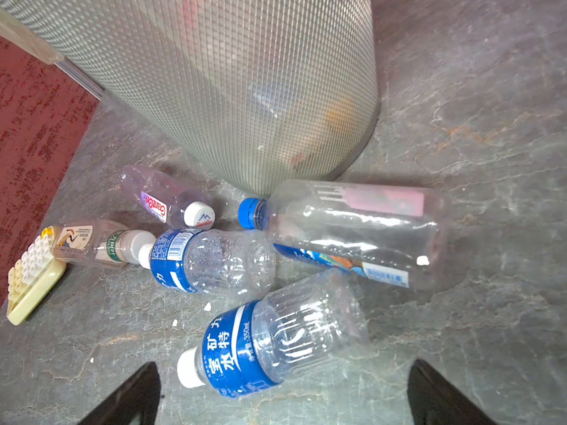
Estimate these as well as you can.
1. Someone named the side of the blue-labelled bottle at (275,338) that the pink-labelled bottle at (177,203) is on and got it right. Which side did they name, left or right?
(A) right
(B) left
B
2. Is the claim 'the blue-labelled bottle at (275,338) is nearer the camera than the pink-labelled bottle at (177,203)' false?
(A) yes
(B) no
B
3. After flipping this image so left swaps with right, is the pink-labelled bottle at (177,203) on the right or left?
(A) right
(B) left
A
